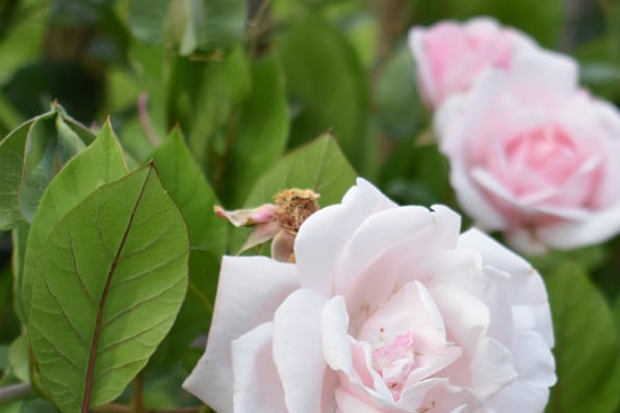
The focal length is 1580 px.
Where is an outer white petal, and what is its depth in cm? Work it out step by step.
Position in the image: (236, 318)
Endpoints: (205, 402), (265, 258)
Span in pixels = sqrt((265 - 205)**2 + (402 - 258)**2) = 156 px
True span ~ 3.5 cm
Depth = focal length * true span / span in pixels = 1580 * 3.5 / 156 = 35.4 cm
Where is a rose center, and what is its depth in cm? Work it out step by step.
Position in the image: (394, 362)
Endpoints: (393, 397), (399, 334)
Span in pixels = sqrt((399 - 393)**2 + (397 - 334)**2) = 63 px
True span ~ 1.5 cm
Depth = focal length * true span / span in pixels = 1580 * 1.5 / 63 = 37.6 cm
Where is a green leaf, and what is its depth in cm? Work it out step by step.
Position in the image: (106, 289)
Endpoints: (65, 412), (152, 169)
Span in pixels = sqrt((152 - 65)**2 + (412 - 169)**2) = 258 px
True span ~ 5.9 cm
Depth = focal length * true span / span in pixels = 1580 * 5.9 / 258 = 36.1 cm
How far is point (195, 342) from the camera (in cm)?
40.9
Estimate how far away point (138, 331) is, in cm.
36.4
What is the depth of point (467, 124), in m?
0.481
